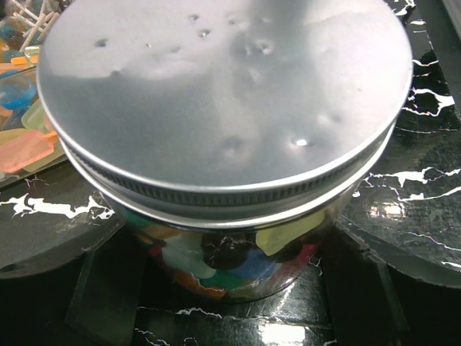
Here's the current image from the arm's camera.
Prompt: How far away from the viewer does the jar located at (228, 112) sit? Round it. Spell it out.
Response: Six centimetres.

